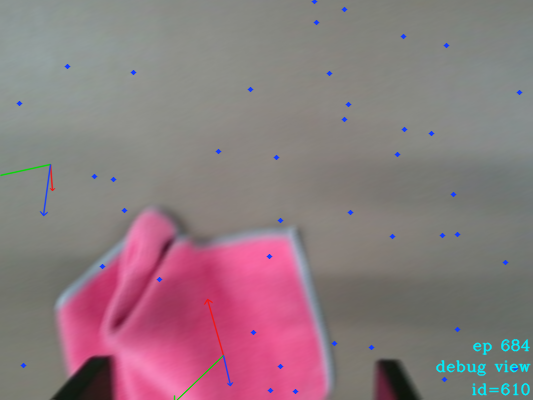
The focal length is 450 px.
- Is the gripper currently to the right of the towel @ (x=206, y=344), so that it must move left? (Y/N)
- Y
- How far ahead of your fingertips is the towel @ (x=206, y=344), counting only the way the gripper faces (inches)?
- 4.2 inches
